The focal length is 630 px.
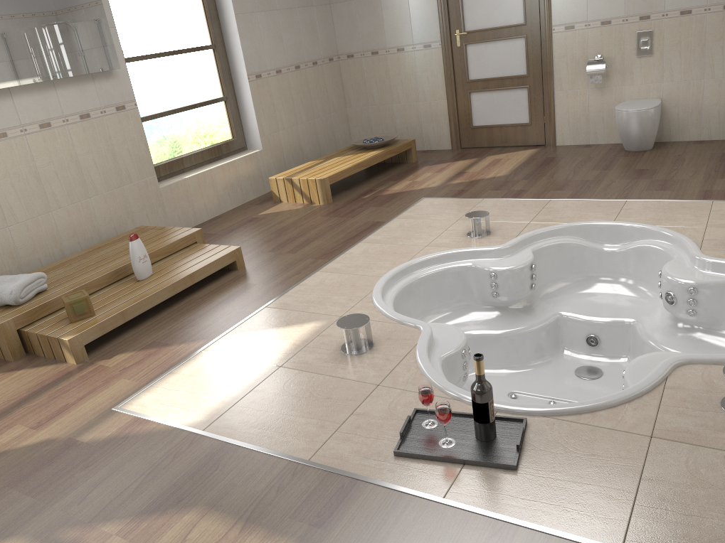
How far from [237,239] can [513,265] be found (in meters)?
2.11

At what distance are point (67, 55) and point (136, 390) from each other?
2.49 meters

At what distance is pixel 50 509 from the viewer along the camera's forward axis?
210 cm

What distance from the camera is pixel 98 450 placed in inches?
93.9

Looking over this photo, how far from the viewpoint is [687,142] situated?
535 centimetres

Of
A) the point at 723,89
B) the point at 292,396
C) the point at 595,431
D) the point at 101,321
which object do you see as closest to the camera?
the point at 595,431

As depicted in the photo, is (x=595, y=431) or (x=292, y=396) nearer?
(x=595, y=431)

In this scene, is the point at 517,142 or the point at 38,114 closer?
the point at 38,114

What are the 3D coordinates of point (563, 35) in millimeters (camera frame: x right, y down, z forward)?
(1772, -2083, 5572)

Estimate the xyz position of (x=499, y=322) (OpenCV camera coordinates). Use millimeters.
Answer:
(798, 297, 3684)

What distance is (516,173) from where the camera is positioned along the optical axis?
5.26 m

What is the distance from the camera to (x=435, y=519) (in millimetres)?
1806

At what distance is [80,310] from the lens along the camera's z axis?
3249mm

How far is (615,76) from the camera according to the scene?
549cm

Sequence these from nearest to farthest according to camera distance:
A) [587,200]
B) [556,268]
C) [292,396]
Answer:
1. [292,396]
2. [556,268]
3. [587,200]

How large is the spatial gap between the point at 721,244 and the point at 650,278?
45 centimetres

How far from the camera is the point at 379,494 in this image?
1935mm

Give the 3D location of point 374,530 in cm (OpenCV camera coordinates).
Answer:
(3, 74, 180)

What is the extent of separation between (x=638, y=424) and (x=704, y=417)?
21 centimetres

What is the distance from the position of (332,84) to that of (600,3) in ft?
8.97

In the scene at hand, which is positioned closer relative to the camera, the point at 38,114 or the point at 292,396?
the point at 292,396

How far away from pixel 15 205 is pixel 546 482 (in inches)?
140

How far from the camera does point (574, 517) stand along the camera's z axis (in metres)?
1.74
